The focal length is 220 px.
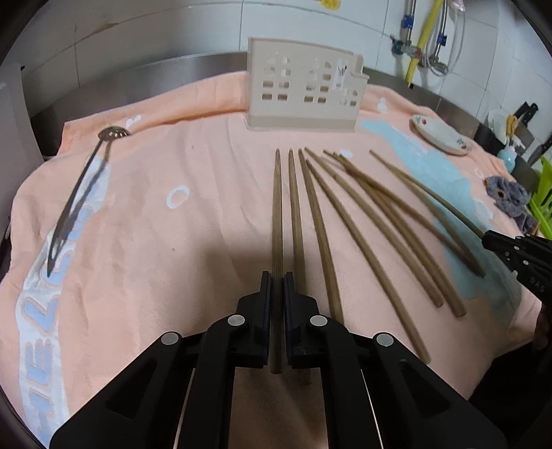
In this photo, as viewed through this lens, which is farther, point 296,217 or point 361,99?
point 361,99

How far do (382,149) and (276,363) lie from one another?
1.100 ft

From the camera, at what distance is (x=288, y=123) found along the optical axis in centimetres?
29.9

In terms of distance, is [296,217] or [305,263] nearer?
[305,263]

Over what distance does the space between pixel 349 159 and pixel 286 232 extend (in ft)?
0.522

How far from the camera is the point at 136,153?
235mm

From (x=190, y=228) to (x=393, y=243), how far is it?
0.572 ft

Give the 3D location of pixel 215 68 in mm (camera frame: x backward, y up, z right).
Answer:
(-293, 272, -106)

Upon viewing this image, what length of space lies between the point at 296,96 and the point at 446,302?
12.14 inches

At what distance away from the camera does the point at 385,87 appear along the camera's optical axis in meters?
0.401

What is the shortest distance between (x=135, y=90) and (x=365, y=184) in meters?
0.401

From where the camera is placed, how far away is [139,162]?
22.3 cm

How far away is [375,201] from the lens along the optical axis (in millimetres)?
209

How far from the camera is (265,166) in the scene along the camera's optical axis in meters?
0.231

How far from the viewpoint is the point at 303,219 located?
18.3cm

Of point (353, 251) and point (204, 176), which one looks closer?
point (353, 251)

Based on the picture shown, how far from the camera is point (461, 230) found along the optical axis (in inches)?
7.74

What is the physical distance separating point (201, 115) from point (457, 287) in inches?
16.62

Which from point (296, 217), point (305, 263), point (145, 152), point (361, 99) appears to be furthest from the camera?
point (361, 99)

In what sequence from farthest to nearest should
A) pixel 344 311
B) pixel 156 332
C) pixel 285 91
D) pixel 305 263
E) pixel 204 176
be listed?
pixel 285 91
pixel 204 176
pixel 305 263
pixel 344 311
pixel 156 332

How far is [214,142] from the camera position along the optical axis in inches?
10.23

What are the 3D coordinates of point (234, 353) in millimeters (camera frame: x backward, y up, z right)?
(-61, -43, -14)

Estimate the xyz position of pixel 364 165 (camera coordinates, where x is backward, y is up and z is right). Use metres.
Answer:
(-0.260, 0.078, 0.116)
